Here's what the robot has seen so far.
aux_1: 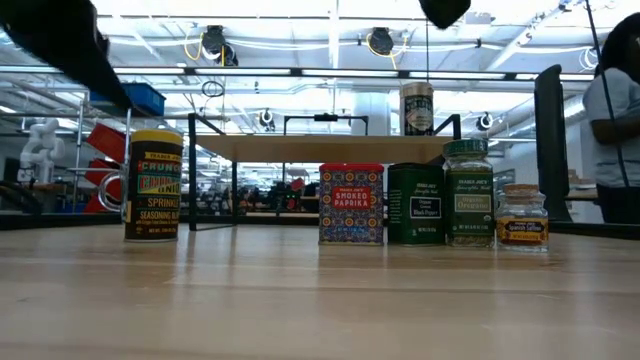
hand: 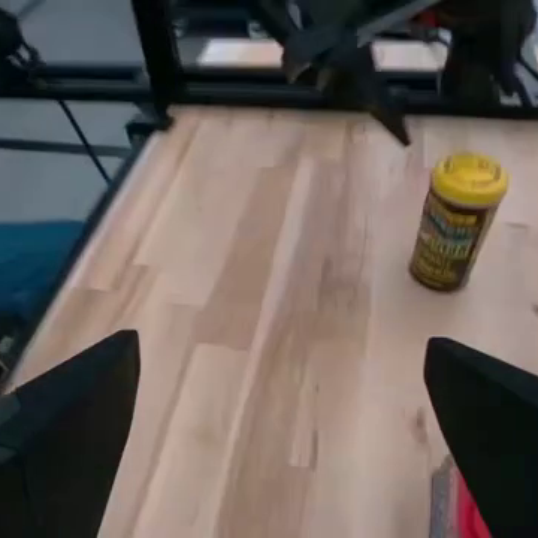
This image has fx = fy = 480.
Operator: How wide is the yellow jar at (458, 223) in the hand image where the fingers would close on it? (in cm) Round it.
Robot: 5 centimetres
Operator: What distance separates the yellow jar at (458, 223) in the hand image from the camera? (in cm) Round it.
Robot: 34 centimetres
